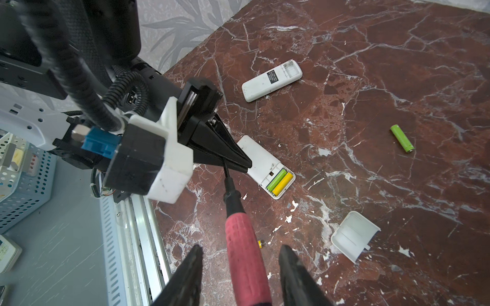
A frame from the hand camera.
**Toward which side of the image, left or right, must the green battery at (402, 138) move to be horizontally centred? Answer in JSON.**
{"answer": "left"}

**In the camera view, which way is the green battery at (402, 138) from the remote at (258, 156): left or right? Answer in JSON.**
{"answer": "right"}

